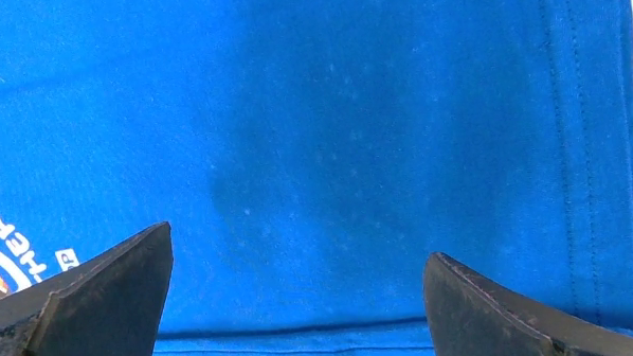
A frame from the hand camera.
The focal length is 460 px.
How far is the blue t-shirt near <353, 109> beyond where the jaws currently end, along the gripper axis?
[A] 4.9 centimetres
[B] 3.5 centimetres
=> [A]
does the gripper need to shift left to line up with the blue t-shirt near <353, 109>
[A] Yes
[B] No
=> [B]
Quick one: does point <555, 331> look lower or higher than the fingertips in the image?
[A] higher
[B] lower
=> [B]
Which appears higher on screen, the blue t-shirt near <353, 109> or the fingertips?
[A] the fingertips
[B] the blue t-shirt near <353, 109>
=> [B]
